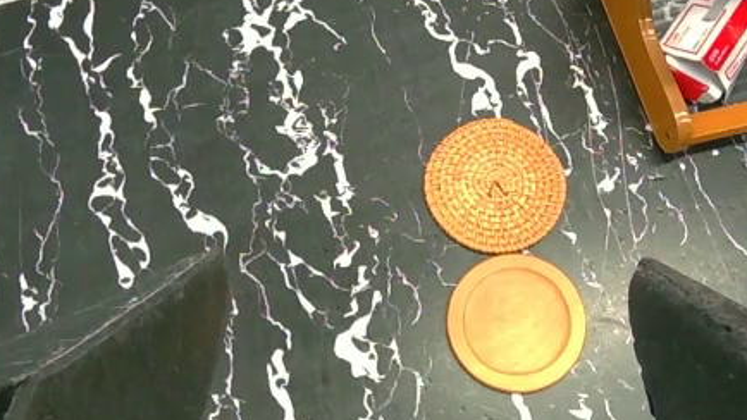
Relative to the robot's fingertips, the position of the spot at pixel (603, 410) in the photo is lower.
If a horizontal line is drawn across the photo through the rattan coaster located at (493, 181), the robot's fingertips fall below it.
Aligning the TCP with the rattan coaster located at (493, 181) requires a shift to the right.
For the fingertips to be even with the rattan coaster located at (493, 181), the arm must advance 22.5 cm.
